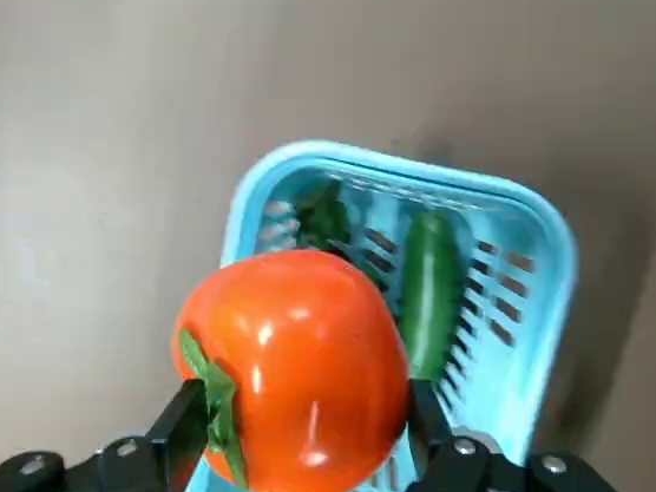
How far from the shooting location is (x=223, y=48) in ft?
1.30

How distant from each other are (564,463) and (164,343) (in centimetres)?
40.1

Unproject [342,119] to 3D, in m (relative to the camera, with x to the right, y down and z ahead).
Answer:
(0.013, -0.111, 0.399)

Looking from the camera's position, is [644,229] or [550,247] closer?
[550,247]

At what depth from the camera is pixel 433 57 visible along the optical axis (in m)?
0.39

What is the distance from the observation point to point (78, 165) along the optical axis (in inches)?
16.42

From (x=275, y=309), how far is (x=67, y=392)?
418 mm

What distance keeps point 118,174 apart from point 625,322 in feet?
1.58

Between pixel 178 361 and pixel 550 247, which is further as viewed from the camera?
pixel 550 247

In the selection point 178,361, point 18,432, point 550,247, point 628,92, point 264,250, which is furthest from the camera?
point 18,432

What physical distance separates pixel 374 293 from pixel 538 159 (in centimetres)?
31.6

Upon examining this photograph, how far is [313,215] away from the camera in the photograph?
1.270 feet

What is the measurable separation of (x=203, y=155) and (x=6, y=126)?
18.4cm

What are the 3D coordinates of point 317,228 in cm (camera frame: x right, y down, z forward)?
(-0.8, -1.5, 39.2)

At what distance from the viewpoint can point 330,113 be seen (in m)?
0.40

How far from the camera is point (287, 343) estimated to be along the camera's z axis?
126mm

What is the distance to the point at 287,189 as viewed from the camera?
304 millimetres

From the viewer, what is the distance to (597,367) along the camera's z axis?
1.373 feet

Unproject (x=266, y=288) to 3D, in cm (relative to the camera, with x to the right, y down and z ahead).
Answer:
(-1.8, 1.2, 13.5)

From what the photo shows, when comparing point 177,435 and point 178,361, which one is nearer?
point 177,435

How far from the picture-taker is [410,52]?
388mm

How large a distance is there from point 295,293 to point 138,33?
0.37 meters

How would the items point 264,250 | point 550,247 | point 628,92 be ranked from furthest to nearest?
point 628,92 > point 264,250 > point 550,247
